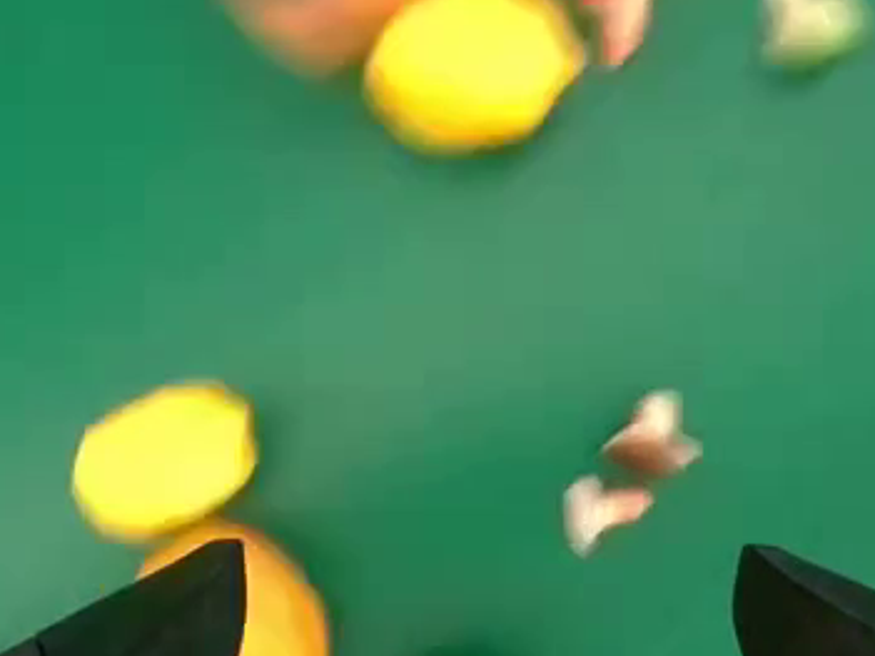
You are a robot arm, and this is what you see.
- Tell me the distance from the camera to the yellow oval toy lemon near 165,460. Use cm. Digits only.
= 27.5
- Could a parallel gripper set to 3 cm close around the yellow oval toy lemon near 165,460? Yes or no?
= No.
